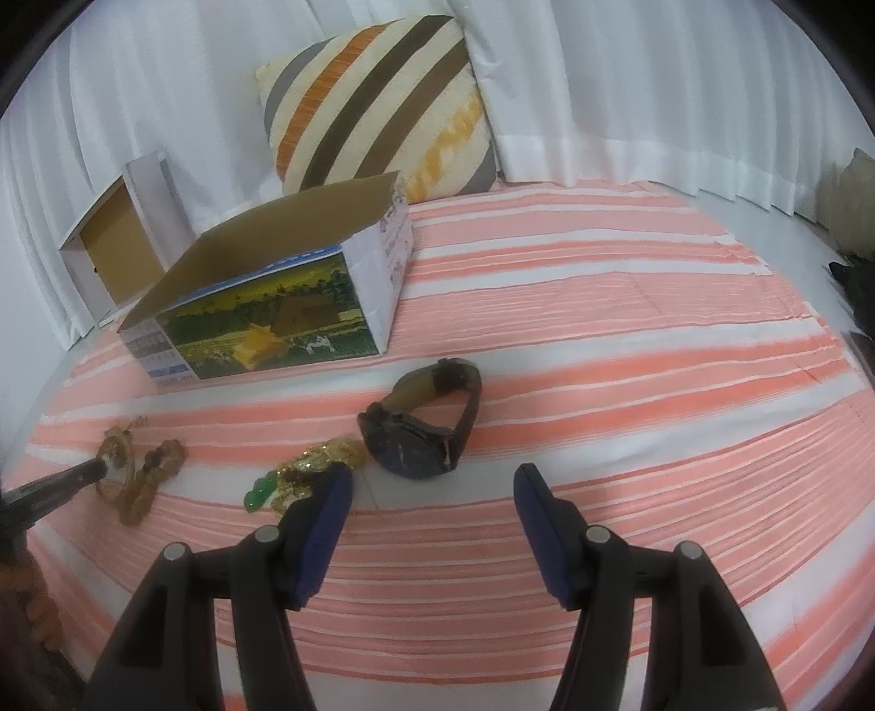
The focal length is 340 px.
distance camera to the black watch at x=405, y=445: 14.6 cm.
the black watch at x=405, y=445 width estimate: 5.9 cm.
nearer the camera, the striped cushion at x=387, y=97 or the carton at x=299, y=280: The carton.
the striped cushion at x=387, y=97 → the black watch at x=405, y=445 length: 53.2 cm.
